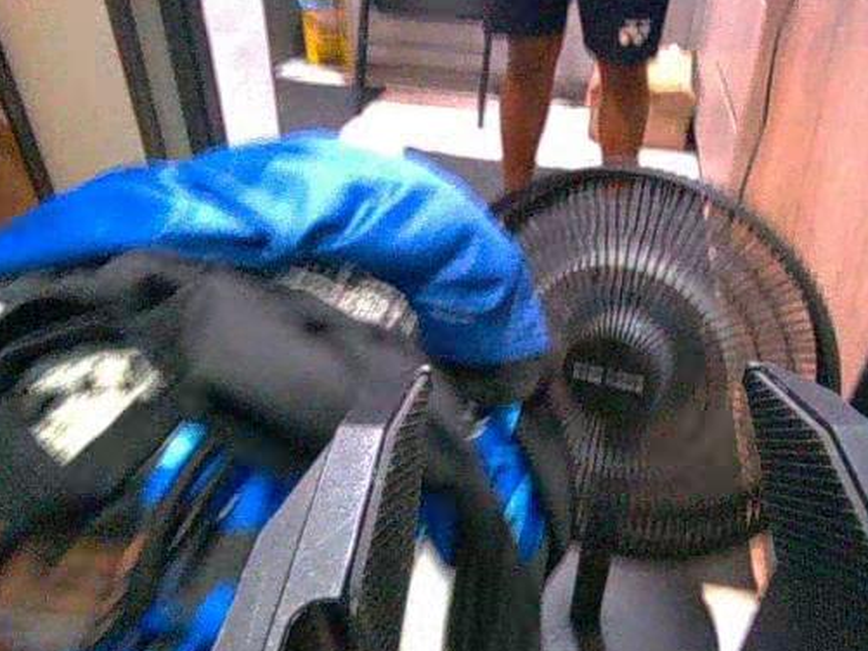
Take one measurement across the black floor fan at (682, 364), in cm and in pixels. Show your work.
True span ~ 29.8 cm
Edges: (646, 172), (717, 549)
Span in pixels = sqrt((717 - 646)**2 + (549 - 172)**2) = 384 px
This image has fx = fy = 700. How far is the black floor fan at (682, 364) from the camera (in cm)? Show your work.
Distance from the camera = focal length * true span / span in pixels = 700 * 29.8 / 384 = 54.3 cm
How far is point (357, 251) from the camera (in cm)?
30.6
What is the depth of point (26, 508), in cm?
21.7
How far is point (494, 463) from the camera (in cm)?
34.8
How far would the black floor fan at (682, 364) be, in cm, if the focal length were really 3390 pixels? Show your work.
Distance from the camera = focal length * true span / span in pixels = 3390 * 29.8 / 384 = 263.1 cm
